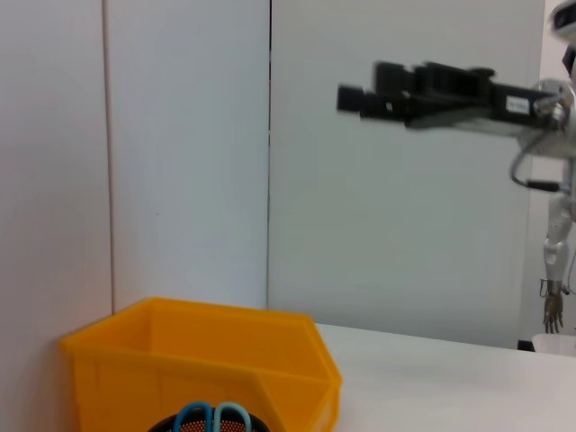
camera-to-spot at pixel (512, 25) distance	76.5 centimetres
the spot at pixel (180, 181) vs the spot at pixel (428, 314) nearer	the spot at pixel (180, 181)
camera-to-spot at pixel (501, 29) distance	77.0 centimetres
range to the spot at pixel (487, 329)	84.8 centimetres
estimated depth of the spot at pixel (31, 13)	42.3 centimetres
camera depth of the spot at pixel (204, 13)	65.9 centimetres
